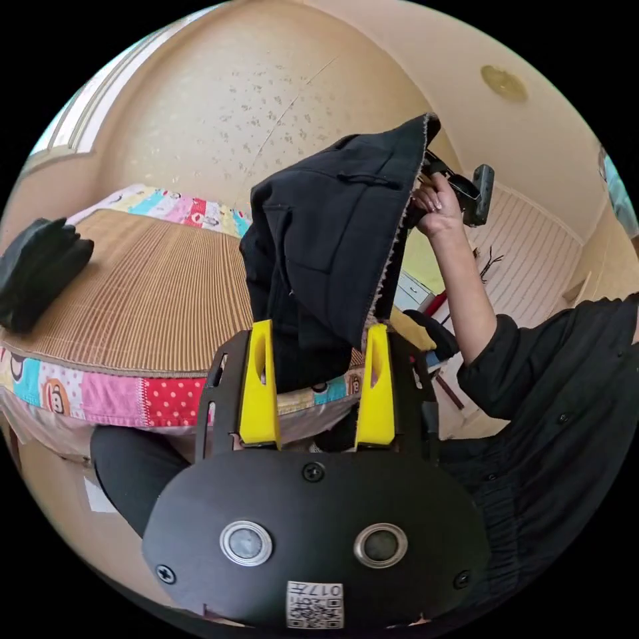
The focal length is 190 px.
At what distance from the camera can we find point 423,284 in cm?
254.0

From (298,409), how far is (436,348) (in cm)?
81.0

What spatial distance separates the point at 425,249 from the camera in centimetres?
249.4

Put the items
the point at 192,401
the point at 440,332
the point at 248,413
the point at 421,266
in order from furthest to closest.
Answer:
the point at 421,266, the point at 440,332, the point at 192,401, the point at 248,413

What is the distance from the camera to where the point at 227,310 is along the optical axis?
1.609ft

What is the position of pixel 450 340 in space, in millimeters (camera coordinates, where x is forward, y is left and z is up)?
(908, -724, -77)

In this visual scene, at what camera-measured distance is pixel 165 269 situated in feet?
1.530

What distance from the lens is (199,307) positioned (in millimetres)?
440

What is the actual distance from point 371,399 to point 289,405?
1.286 feet

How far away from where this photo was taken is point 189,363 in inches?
12.38

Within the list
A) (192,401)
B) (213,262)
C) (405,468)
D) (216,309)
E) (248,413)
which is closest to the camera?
(405,468)

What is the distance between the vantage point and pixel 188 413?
270 mm

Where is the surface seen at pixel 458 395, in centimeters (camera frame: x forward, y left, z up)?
(252.9, -229.5, -113.8)

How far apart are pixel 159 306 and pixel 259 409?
0.487 m

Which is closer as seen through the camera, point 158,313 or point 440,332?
point 158,313

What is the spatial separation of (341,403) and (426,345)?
20.88 inches

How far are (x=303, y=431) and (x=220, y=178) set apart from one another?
6.373 feet

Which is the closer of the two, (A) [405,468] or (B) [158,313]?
(A) [405,468]

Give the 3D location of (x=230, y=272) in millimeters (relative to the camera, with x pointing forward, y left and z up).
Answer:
(651, 343, 204)

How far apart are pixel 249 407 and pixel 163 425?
32.9 cm

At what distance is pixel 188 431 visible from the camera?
0.887 feet

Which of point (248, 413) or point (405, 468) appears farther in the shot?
point (248, 413)

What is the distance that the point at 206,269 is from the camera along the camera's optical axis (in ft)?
1.908
